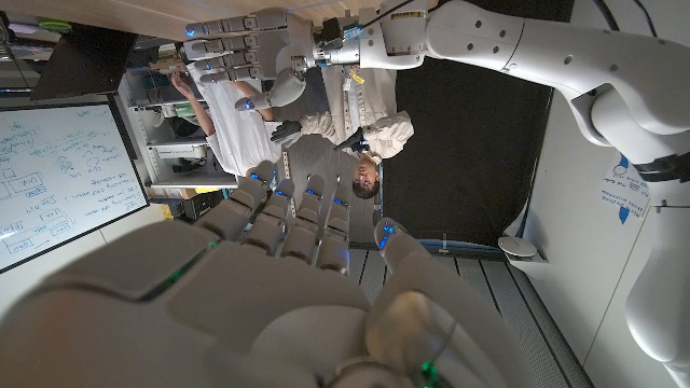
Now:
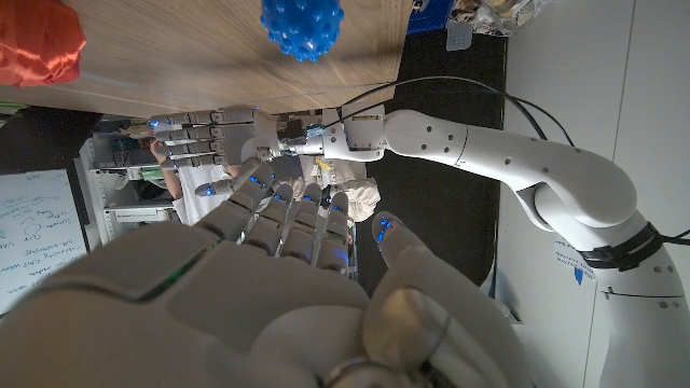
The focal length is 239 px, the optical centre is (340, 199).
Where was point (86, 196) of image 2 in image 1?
[130, 133]
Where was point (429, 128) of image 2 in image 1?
[479, 23]
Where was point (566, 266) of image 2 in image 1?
[611, 205]
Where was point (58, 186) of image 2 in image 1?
[106, 123]
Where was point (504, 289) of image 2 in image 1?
[534, 230]
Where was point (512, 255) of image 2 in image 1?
[549, 196]
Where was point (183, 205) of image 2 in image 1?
[216, 140]
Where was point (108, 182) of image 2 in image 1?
[146, 120]
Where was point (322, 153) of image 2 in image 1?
[358, 61]
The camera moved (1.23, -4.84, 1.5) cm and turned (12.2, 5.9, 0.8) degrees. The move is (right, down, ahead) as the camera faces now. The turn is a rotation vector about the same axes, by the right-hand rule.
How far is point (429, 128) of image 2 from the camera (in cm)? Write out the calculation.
Match in image 1: (479, 23)
Lens distortion: small, but non-square pixels can throw off triangulation
Depth by eye ≈ 39.4 cm
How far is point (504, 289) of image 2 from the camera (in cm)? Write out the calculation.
Match in image 1: (534, 230)
Lens distortion: small, but non-square pixels can throw off triangulation
Depth by eye ≈ 172.1 cm
